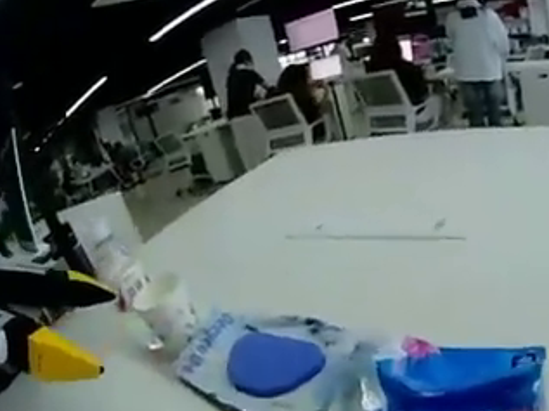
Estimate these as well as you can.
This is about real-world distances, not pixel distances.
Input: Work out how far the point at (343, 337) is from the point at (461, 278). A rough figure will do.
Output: 148 mm
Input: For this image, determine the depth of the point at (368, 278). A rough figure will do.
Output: 419 mm
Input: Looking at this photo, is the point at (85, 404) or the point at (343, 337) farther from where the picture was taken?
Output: the point at (85, 404)
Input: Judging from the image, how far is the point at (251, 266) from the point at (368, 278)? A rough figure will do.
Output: 204 mm
